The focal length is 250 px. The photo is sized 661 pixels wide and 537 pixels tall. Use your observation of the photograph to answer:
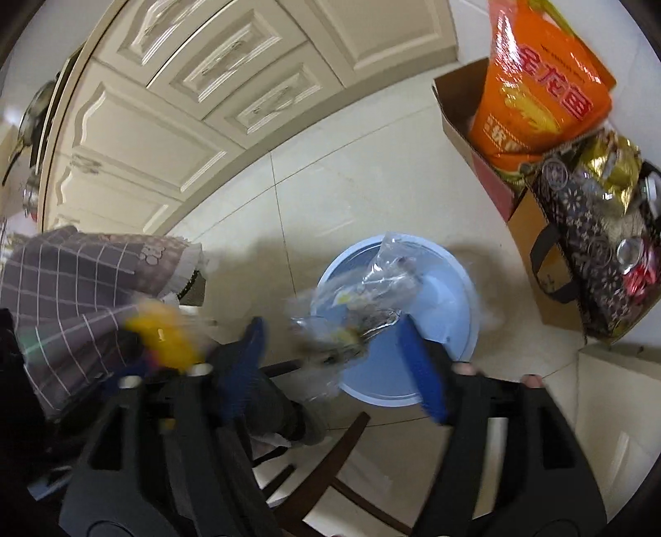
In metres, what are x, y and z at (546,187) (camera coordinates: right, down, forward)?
(0.288, -0.091, 0.244)

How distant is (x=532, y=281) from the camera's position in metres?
0.438

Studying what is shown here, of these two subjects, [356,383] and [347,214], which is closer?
[356,383]

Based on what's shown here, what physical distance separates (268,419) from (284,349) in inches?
14.39

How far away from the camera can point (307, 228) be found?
750mm

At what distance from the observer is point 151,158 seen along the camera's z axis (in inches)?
26.98

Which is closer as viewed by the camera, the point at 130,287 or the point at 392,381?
the point at 130,287

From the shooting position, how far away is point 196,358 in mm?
119

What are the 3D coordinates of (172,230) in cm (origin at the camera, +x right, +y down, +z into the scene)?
(-83.7, -12.9, 114.0)

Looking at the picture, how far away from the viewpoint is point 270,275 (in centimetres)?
78.1

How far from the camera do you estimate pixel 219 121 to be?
0.665 m

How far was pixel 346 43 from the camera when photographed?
51.6 cm

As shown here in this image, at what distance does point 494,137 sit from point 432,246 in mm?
300

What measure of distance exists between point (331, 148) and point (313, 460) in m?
0.991

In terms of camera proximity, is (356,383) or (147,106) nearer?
(356,383)

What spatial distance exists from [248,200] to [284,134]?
0.270 metres

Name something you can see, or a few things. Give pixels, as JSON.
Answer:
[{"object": "crumpled clear plastic bag", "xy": [364, 298]}]

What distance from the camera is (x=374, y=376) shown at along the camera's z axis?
39.1cm
